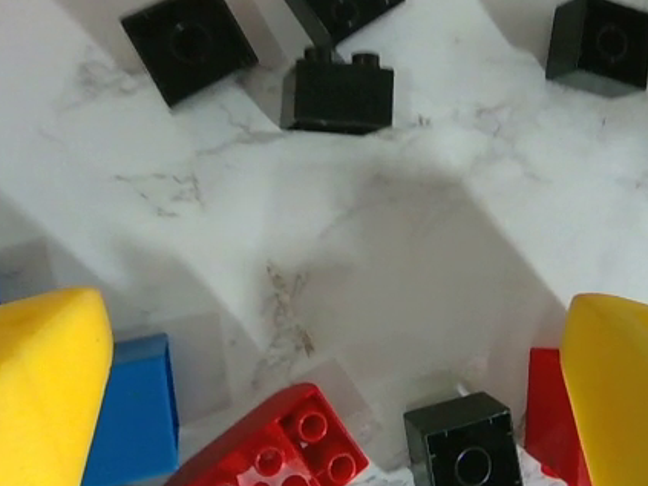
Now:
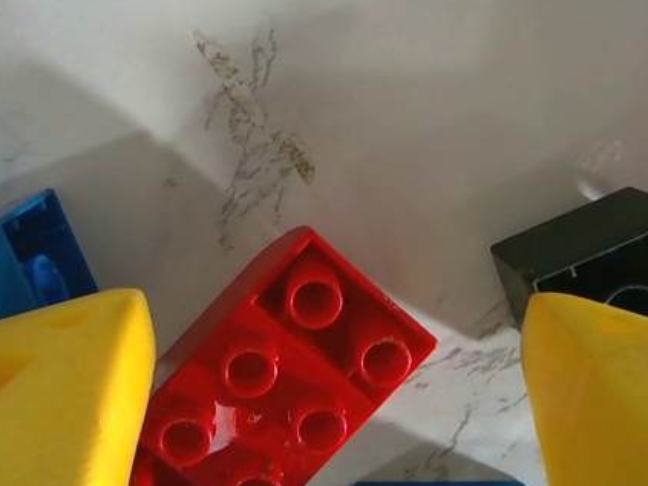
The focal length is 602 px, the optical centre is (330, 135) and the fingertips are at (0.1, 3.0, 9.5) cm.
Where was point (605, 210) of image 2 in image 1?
[467, 402]
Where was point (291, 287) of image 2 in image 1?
[299, 416]
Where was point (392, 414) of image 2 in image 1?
out of view
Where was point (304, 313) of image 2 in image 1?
[305, 432]
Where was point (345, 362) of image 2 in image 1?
[315, 467]
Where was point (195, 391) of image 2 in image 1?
[235, 469]
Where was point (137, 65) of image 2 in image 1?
[231, 272]
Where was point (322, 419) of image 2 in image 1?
out of view
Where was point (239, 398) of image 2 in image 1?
[259, 477]
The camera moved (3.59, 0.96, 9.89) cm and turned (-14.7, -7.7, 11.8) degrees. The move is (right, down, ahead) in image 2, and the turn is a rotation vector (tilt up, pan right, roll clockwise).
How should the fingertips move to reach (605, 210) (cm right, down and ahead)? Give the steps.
In image 1: (467, 402)
Lens distortion: small
Without the rotation = (467, 402) rotated by (14.7, 7.7, -11.8) degrees = (578, 201)
Shift in x = 578 - 605 = -27 px
Pixels from centre = 578 - 330 = 248 px
Depth = (focal length * move right - pixels from centre * move ahead) / shift = (602 * 3.59 - 248 * 9.89) / (-27) = (2161.18 - 2452.72) / (-27) = -291.54 / (-27) = 10.8 cm
Right of the camera = (x - centre x) * depth / focal length = (605 - 330) * 10.8 / 602 = 4.9 cm
Down from the camera = (y - centre y) * depth / focal length = (210 - 135) * 10.8 / 602 = 1.3 cm
Offset = (right, down, depth) - fingertips = (4.9, 1.3, 10.8) - (0.1, 3.0, 9.5) = (4.8, -1.7, 1.3) cm
Would the fingertips close on that exact spot? no
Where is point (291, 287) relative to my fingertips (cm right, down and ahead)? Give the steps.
In image 1: (299, 416)
Lens distortion: small
Without the rotation = (299, 416) rotated by (14.7, 7.7, -11.8) degrees = (418, 239)
Shift in x = 418 - 291 = 127 px
Pixels from centre = 418 - 330 = 88 px
Depth = (focal length * move right - pixels from centre * move ahead) / shift = (602 * 3.59 - 88 * 9.89) / 127 = (2161.18 - 870.32) / 127 = 1290.86 / 127 = 10.2 cm
Right of the camera = (x - centre x) * depth / focal length = (291 - 330) * 10.2 / 602 = -0.7 cm
Down from the camera = (y - centre y) * depth / focal length = (287 - 135) * 10.2 / 602 = 2.6 cm
Offset = (right, down, depth) - fingertips = (-0.7, 2.6, 10.2) - (0.1, 3.0, 9.5) = (-0.8, -0.4, 0.7) cm
Would the fingertips close on that exact spot? maybe
